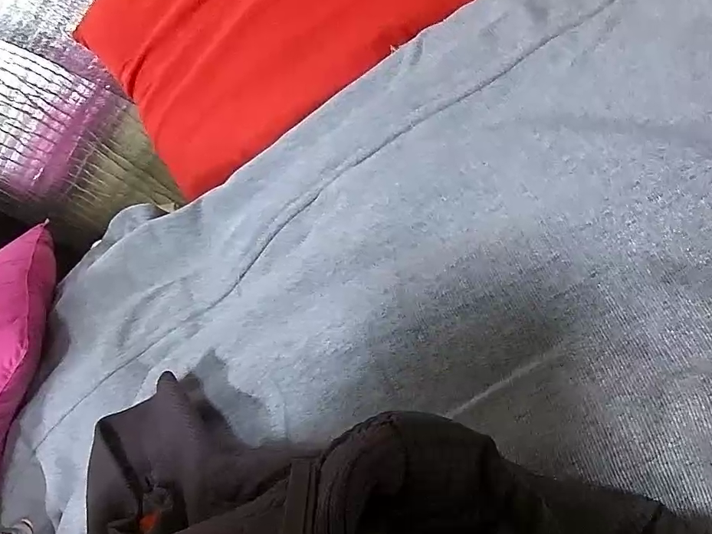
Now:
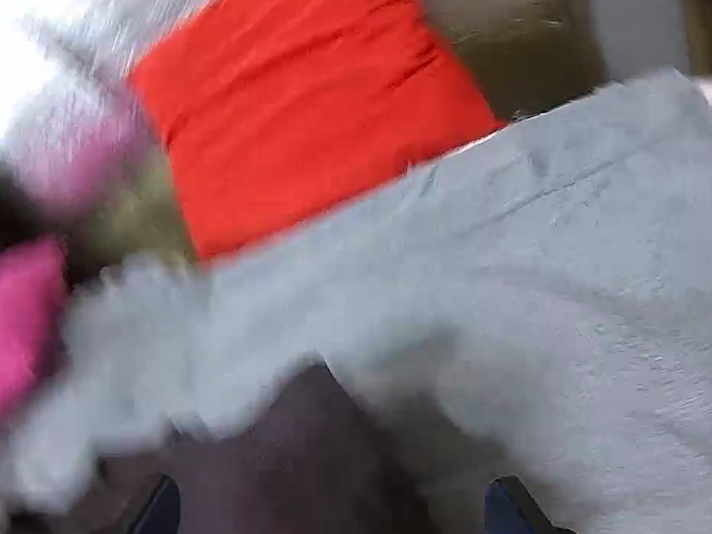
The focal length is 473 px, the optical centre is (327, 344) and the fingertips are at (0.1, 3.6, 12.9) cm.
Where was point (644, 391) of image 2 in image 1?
out of view
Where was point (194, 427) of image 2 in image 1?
[209, 370]
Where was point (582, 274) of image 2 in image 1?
[619, 109]
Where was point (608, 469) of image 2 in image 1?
out of view
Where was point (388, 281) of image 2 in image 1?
[396, 157]
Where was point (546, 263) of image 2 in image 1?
[572, 105]
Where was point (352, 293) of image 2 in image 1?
[358, 179]
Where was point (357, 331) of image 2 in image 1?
[372, 217]
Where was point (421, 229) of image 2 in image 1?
[421, 98]
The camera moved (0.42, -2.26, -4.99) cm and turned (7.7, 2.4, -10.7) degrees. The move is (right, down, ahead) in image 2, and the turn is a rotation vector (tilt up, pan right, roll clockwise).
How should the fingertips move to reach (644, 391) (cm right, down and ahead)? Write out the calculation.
Same point in image 1: out of view, so can't triangulate
Depth by eye ≈ 18.5 cm
Right of the camera ≈ 14.9 cm
Down from the camera ≈ 2.2 cm
From the fingertips = (right, down, depth) - fingertips = (14.9, 2.2, 18.5) - (0.1, 3.6, 12.9) = (14.8, -1.4, 5.6) cm
Between the fingers? no
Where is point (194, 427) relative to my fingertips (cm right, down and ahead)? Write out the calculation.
Same point in image 1: (209, 370)
Lens distortion: too large to triangulate
Depth by eye ≈ 37.0 cm
Right of the camera ≈ -10.9 cm
Down from the camera ≈ 6.8 cm
From the fingertips = (right, down, depth) - fingertips = (-10.9, 6.8, 37.0) - (0.1, 3.6, 12.9) = (-11.0, 3.2, 24.1) cm
Between the fingers? no
